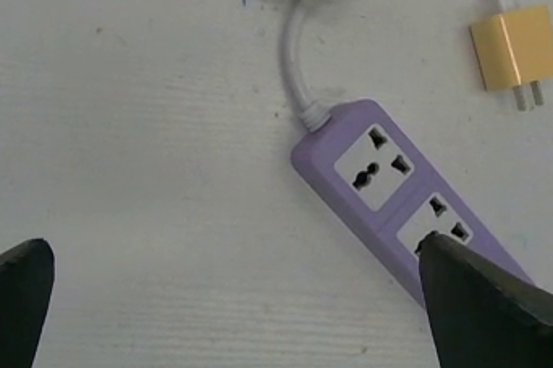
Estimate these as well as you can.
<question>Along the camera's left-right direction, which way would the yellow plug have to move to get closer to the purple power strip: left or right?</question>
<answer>Left</answer>
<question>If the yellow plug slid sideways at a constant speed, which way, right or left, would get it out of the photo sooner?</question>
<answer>Right</answer>
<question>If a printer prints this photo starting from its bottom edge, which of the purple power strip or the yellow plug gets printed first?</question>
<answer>The purple power strip</answer>
